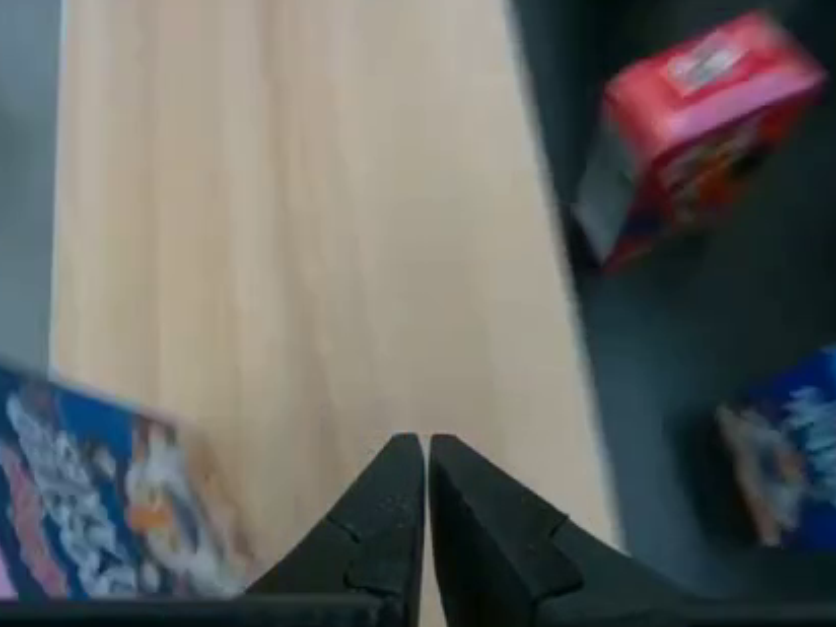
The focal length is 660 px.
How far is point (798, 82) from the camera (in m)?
0.265
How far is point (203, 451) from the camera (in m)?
0.224
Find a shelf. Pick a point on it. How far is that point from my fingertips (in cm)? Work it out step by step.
Where the fingertips would meet: pixel (425, 461), depth ≈ 11.0 cm
Shelf: pixel (301, 220), depth ≈ 25.3 cm
Ahead = object depth − fingertip depth = 25.3 − 11.0 = 14.3 cm
Right of the fingertips ≈ -3.5 cm
Down from the fingertips ≈ -6.8 cm
Straight-line distance = √(ahead² + right² + down²) = √(14.3² + (-3.5)² + (-6.8)²) = 16.2 cm
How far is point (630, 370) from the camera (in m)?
0.362
